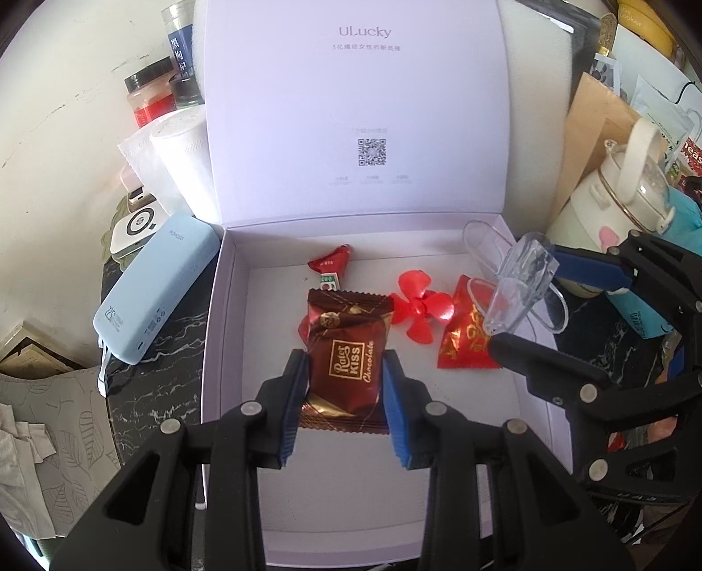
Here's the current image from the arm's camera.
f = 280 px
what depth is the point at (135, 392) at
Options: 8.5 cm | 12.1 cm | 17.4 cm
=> 17.4 cm
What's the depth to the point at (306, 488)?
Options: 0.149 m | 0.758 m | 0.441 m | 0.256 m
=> 0.149 m
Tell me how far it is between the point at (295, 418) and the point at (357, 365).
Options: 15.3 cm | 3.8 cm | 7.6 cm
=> 3.8 cm
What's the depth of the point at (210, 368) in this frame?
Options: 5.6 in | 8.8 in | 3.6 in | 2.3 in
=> 5.6 in
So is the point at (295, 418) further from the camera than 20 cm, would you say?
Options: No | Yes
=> No
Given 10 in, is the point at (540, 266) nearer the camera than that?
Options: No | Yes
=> Yes
